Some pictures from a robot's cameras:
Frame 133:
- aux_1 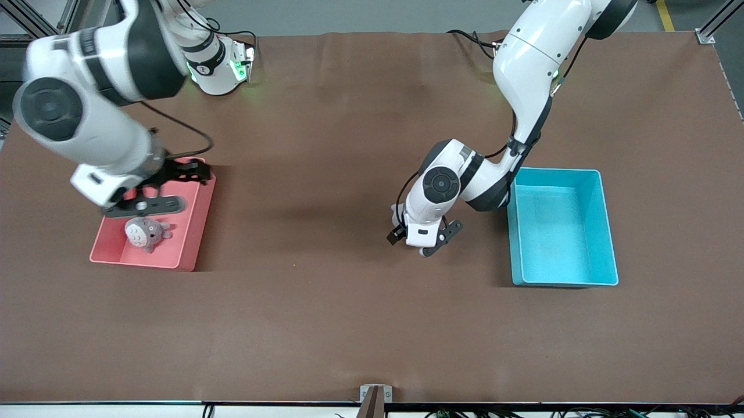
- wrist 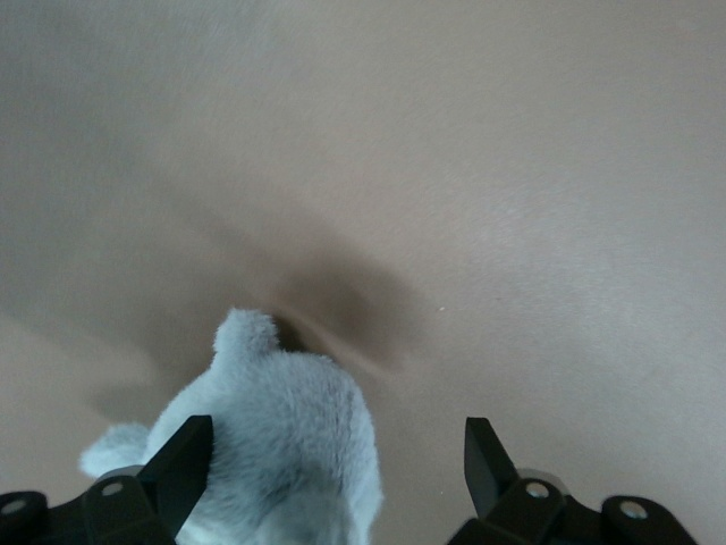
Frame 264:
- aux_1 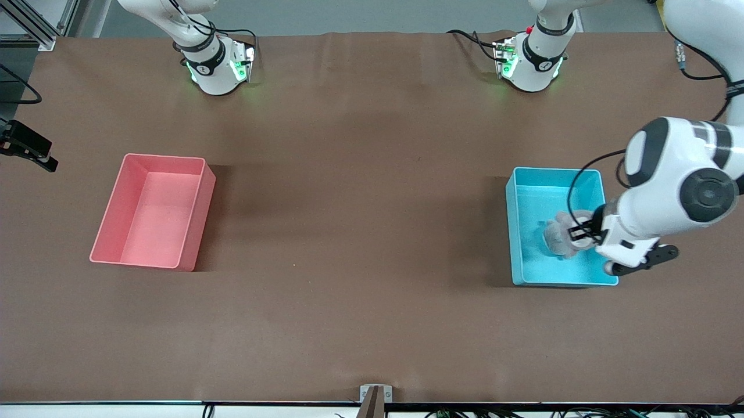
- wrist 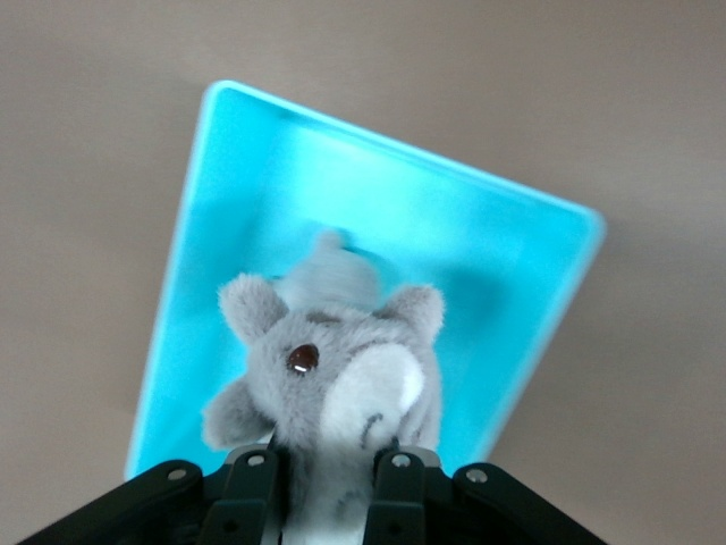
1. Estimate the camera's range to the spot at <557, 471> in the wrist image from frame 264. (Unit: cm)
about 40.7cm
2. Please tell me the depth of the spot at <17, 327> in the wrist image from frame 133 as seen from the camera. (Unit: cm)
about 18.1cm
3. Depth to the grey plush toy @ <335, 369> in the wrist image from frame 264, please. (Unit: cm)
about 13.0cm
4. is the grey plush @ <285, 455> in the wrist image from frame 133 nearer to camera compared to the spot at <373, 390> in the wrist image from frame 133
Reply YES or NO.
YES
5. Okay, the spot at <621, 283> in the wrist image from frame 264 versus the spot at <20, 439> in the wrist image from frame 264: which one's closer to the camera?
the spot at <621, 283> in the wrist image from frame 264
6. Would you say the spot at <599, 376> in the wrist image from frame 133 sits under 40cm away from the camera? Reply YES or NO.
YES
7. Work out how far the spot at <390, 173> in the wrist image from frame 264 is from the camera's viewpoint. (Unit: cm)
about 35.0cm
